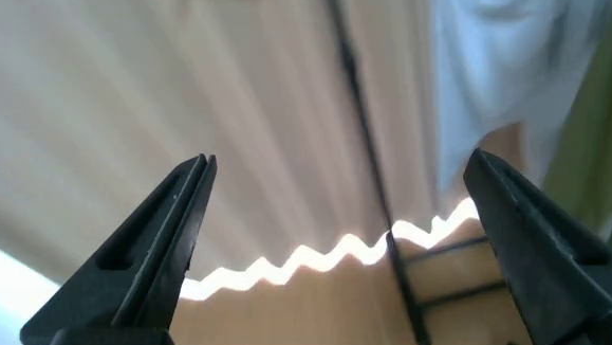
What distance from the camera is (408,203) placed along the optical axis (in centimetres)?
120.1

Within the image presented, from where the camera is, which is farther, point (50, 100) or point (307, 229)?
point (307, 229)

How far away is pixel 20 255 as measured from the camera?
3.812 feet

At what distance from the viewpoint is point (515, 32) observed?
2.220 ft

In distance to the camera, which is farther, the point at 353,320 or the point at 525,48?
the point at 353,320

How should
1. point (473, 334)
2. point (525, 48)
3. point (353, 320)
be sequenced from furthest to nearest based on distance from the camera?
point (353, 320), point (473, 334), point (525, 48)

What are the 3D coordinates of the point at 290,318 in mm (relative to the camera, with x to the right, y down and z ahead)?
(-60, 556, 1306)

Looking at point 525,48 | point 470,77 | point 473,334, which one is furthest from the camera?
point 473,334

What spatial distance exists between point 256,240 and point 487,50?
3.186ft

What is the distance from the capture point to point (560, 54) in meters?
0.604

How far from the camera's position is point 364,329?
45.05 inches

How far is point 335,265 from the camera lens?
4.460 feet

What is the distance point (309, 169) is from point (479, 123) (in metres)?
0.493

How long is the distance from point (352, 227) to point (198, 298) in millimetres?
768

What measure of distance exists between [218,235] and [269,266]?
0.949 ft

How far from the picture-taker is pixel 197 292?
4.989 feet

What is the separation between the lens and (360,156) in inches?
41.42

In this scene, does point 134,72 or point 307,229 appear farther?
point 307,229

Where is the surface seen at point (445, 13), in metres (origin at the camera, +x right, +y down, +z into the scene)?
(0.301, -0.344, 0.733)

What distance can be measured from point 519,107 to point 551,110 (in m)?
0.081

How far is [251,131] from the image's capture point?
0.939m

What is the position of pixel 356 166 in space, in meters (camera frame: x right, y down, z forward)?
(0.161, -0.020, 1.085)

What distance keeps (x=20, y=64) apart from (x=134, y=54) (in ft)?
0.776
